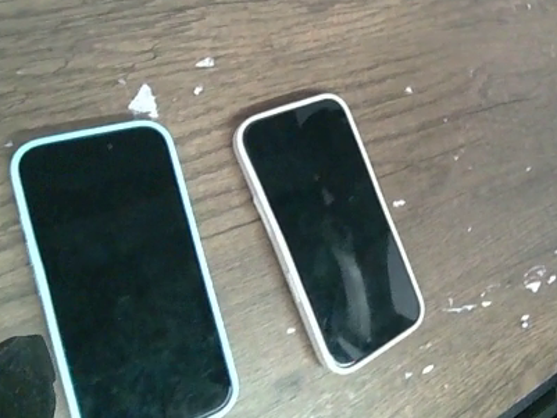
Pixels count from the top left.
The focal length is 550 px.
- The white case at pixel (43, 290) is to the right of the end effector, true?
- no
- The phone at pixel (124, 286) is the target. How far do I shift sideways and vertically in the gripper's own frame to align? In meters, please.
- 0.084 meters left; 0.086 meters down
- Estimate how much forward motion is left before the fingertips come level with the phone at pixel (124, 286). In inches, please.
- around 5.3 inches
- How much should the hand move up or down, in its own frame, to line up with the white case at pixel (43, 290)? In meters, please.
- 0.079 meters down
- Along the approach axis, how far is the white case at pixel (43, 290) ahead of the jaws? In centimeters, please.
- around 12.2 centimeters
